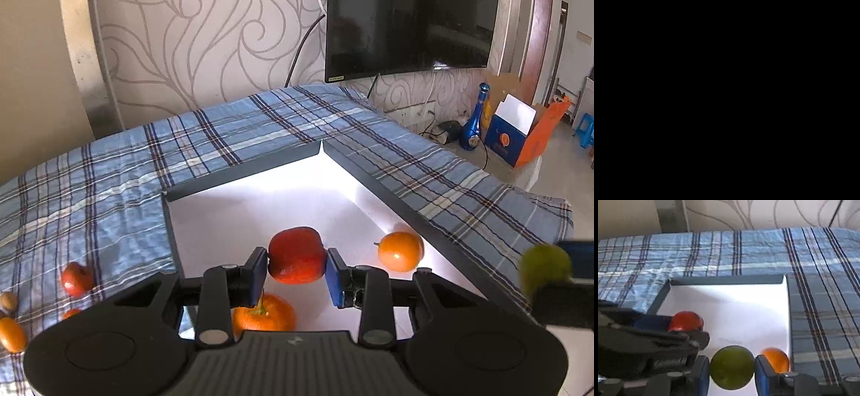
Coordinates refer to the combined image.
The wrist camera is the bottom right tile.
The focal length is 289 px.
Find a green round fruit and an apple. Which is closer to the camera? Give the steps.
Green round fruit: pixel (731, 372), depth ≈ 13.9 cm
Apple: pixel (687, 321), depth ≈ 28.0 cm
Compare the depths: 13.9 < 28.0
Closer: green round fruit
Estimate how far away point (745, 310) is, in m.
0.389
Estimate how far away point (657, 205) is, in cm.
66.5
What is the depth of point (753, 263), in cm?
50.8
